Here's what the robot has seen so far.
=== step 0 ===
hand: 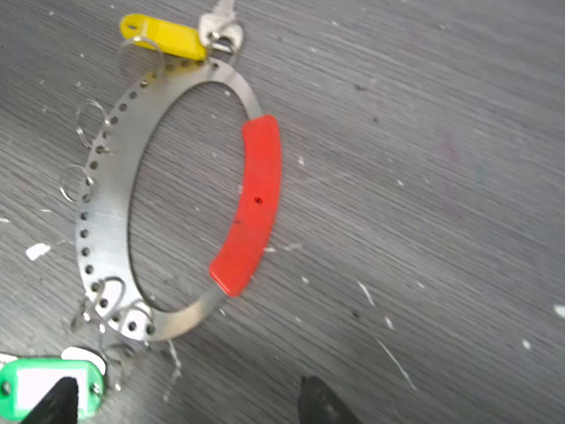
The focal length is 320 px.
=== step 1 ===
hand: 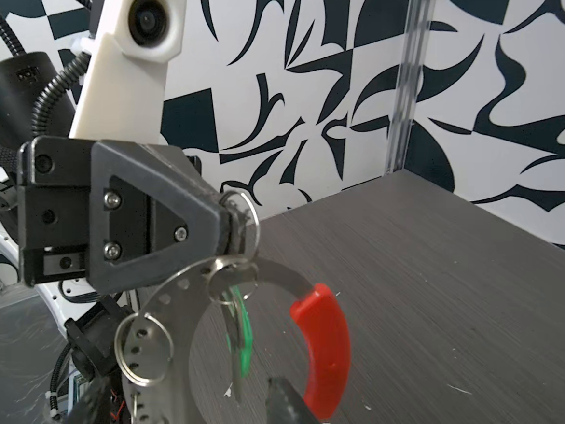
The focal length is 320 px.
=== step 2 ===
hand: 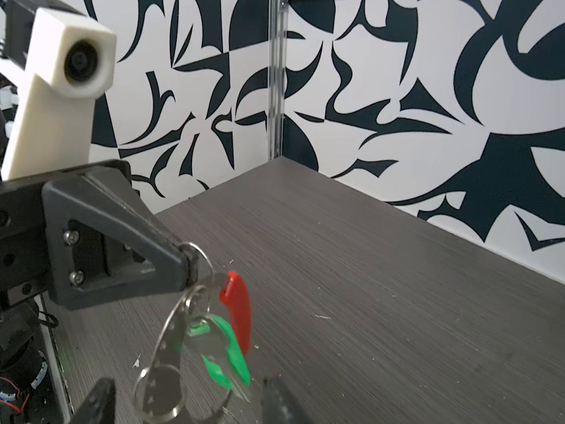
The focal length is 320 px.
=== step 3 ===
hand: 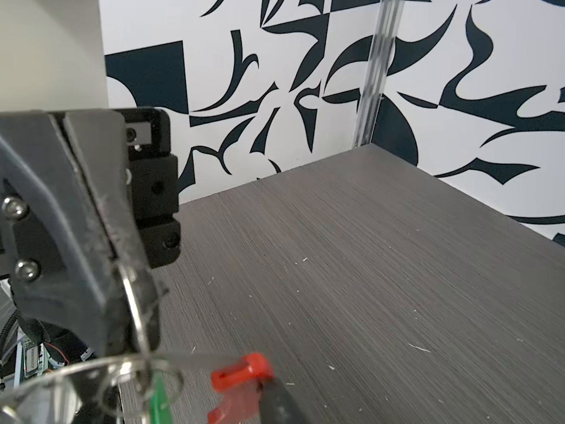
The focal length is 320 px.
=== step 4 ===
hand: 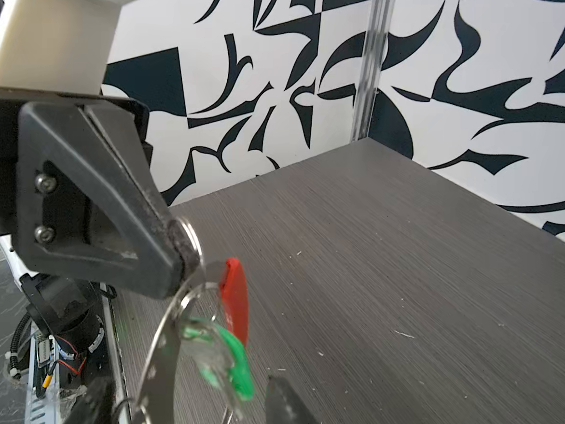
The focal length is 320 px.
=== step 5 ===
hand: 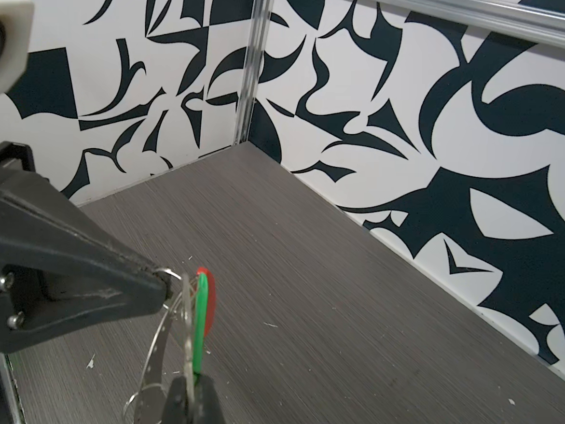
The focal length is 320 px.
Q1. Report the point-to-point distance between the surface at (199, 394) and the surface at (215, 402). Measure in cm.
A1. 0.4 centimetres

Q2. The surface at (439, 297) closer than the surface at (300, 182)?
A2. yes

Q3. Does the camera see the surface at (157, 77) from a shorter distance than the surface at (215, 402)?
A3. no

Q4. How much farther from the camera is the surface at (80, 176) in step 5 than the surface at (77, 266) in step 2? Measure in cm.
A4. 52.3 centimetres

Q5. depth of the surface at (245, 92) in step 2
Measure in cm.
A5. 88.7 centimetres

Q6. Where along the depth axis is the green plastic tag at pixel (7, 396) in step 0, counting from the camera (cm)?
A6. 11.2 centimetres

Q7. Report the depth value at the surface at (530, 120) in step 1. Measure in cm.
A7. 71.8 centimetres

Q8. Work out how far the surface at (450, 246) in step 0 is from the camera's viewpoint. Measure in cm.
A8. 16.7 centimetres

